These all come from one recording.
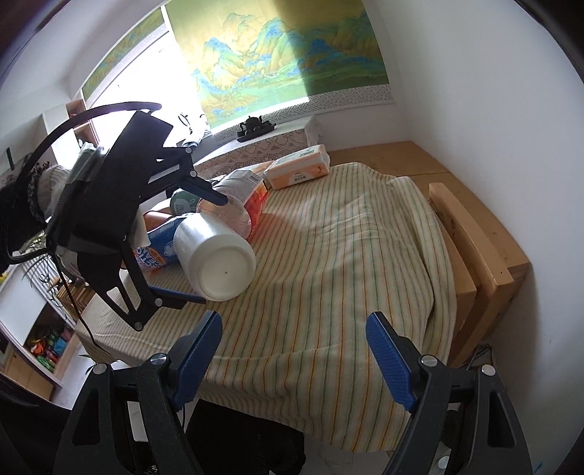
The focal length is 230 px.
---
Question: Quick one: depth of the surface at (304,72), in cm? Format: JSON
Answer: {"answer_cm": 125.6}

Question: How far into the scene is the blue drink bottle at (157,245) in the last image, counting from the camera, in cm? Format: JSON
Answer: {"answer_cm": 28.5}

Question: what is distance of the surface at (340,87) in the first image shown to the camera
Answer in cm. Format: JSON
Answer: {"answer_cm": 129.7}

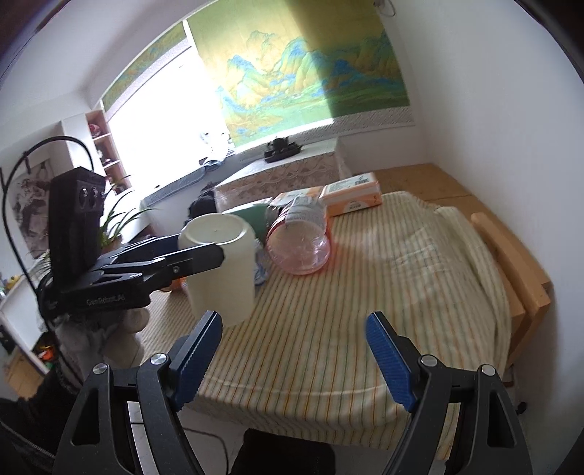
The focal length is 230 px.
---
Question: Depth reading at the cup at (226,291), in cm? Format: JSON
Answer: {"answer_cm": 18.8}

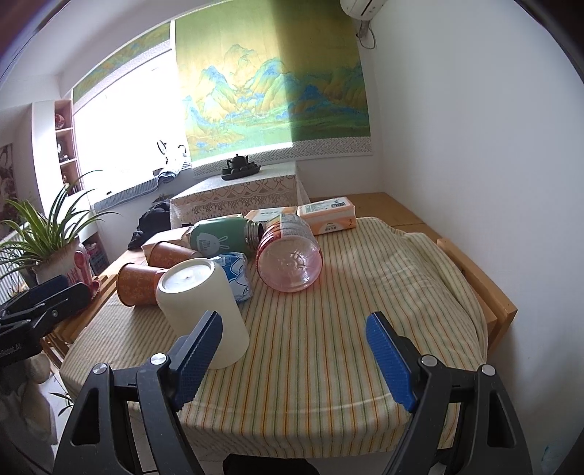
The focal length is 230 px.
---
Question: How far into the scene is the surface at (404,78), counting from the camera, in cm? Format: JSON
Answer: {"answer_cm": 91.5}

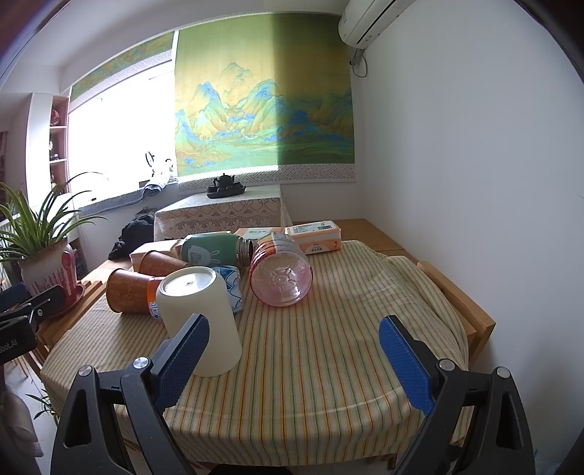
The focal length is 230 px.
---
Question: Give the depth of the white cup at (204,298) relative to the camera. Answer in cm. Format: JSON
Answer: {"answer_cm": 17.5}

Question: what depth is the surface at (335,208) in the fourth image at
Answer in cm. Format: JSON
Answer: {"answer_cm": 185.9}

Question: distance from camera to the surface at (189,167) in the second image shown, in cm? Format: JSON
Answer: {"answer_cm": 205.9}

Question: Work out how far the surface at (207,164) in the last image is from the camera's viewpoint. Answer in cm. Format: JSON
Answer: {"answer_cm": 164.8}

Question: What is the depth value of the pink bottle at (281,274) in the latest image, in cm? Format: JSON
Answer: {"answer_cm": 28.4}

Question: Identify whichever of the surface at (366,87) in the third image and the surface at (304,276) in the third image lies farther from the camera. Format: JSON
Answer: {"answer": "surface at (366,87) in the third image"}

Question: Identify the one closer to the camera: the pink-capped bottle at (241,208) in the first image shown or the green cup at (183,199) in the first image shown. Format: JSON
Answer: {"answer": "pink-capped bottle"}

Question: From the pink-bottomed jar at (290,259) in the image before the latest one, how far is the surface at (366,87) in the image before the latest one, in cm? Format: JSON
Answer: {"answer_cm": 178.6}

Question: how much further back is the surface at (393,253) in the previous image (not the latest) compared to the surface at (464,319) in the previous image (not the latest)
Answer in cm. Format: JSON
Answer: {"answer_cm": 13.2}

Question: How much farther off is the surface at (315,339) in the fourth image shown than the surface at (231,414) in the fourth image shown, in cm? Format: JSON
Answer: {"answer_cm": 9.1}

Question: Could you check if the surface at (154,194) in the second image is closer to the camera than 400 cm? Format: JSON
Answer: {"answer": true}

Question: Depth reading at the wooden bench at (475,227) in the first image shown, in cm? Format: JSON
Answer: {"answer_cm": 22.3}

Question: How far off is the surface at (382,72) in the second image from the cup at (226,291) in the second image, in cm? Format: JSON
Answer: {"answer_cm": 180.1}

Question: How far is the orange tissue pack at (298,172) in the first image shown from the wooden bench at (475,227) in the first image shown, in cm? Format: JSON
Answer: {"answer_cm": 30.9}

